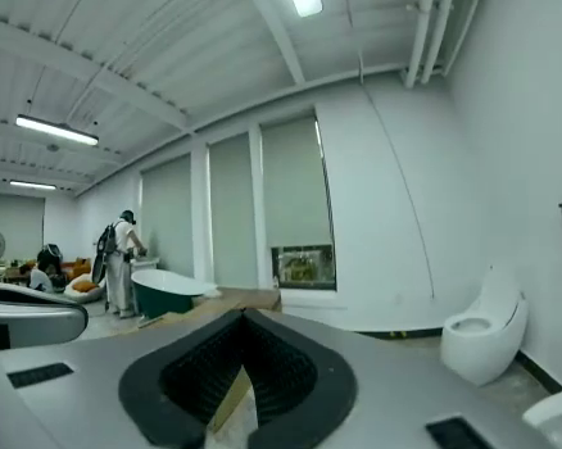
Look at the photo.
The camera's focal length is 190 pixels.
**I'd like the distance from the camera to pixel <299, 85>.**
6.2 feet

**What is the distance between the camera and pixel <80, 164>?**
9.1 feet

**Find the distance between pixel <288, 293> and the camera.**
7.2 feet

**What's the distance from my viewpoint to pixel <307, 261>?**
7.4 feet

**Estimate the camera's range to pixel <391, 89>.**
5.9 feet

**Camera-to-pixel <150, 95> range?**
5.6 feet

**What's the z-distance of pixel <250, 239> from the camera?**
7.6 feet

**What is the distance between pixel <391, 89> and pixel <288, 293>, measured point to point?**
8.4 feet

